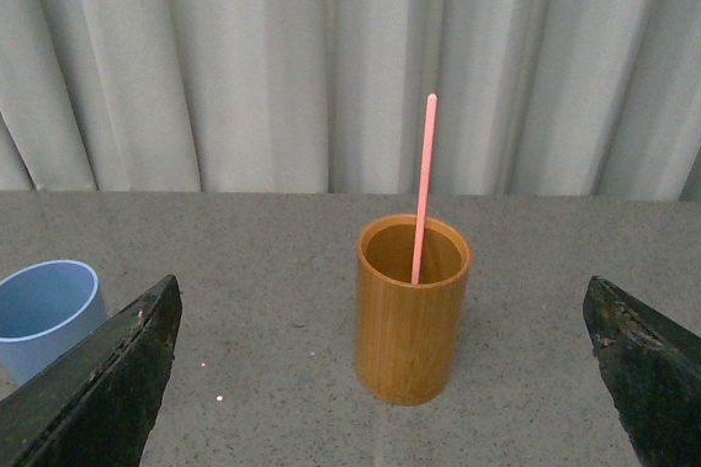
depth at the salmon-pink chopstick ... 14.8 in
TCP lateral offset to the salmon-pink chopstick ... 2.7 in right
